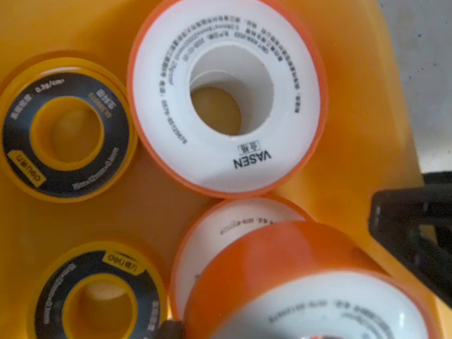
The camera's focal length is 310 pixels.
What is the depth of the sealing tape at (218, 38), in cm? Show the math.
Real size ≈ 7.0 cm
Opposite edges: (128, 90), (325, 90)
Apparent size = 325 - 128 = 197 px
Depth = focal length × real size / apparent size = 310 × 7.0 / 197 = 11.0 cm
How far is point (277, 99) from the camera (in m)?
0.11
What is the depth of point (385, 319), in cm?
7.3
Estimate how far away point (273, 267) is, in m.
0.07
